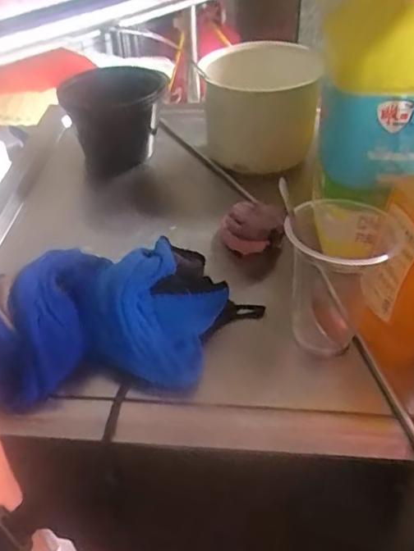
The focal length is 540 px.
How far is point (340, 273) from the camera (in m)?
0.413
